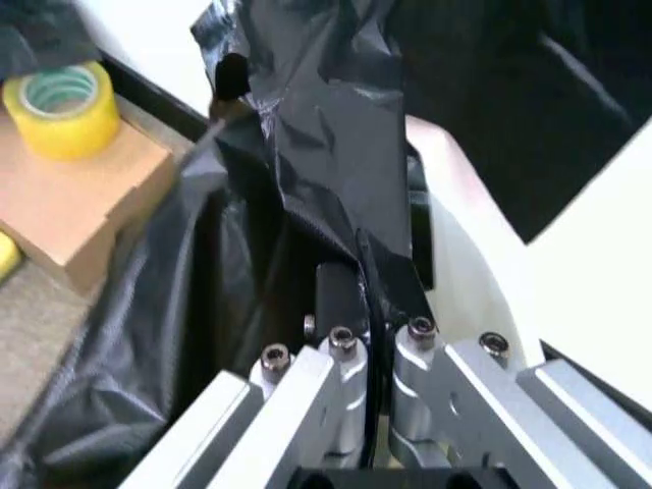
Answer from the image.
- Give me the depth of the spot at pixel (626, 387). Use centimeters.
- ~45.9 centimeters
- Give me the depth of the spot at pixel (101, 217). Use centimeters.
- ~42.5 centimeters
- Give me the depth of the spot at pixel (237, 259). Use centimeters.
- ~13.9 centimeters
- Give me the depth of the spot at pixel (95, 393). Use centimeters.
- ~11.3 centimeters
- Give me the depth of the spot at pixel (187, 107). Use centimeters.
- ~55.2 centimeters
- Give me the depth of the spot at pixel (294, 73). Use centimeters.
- ~14.7 centimeters
